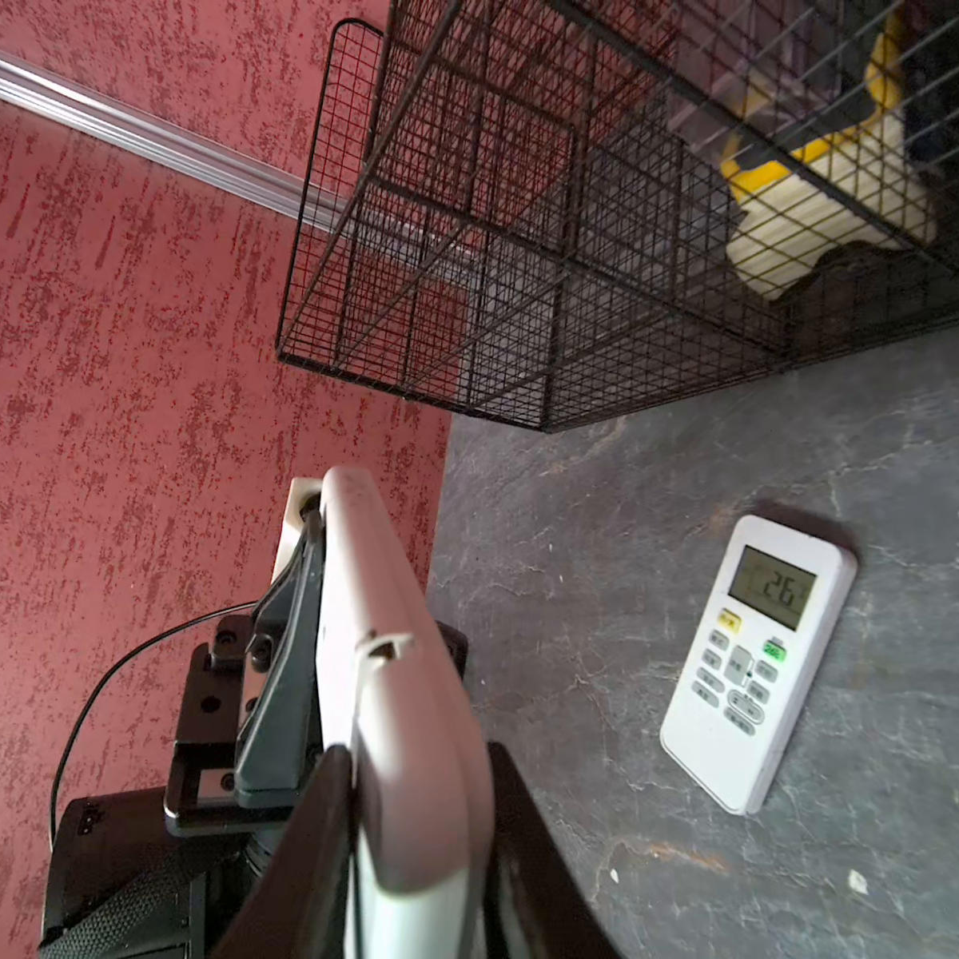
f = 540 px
Question: L/R offset to the white remote control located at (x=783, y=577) from the tips, in mm? Leave out the unit. Positive means right.
Answer: 182

Question: Work out how far the white remote control is from the camera's viewpoint. Report lengths in mm. Leave out the unit.
Answer: 258

